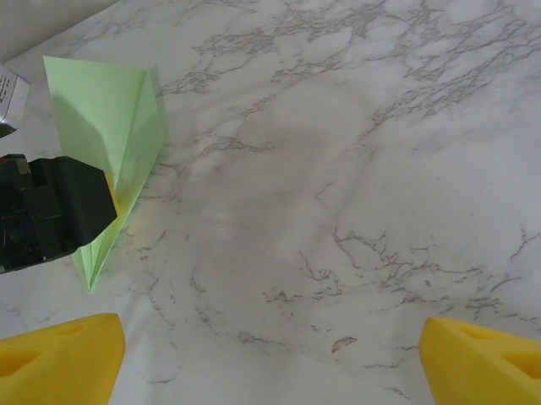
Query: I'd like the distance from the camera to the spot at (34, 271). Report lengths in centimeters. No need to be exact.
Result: 29 centimeters.
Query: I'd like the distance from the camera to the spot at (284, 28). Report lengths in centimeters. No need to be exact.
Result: 27 centimeters.
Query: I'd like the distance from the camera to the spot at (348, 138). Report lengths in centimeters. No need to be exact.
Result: 22 centimeters.
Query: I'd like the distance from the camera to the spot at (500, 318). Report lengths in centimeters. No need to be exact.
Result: 15 centimeters.
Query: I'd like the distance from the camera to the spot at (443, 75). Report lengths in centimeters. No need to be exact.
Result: 20 centimeters.
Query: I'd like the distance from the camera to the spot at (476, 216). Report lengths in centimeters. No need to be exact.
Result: 17 centimeters.
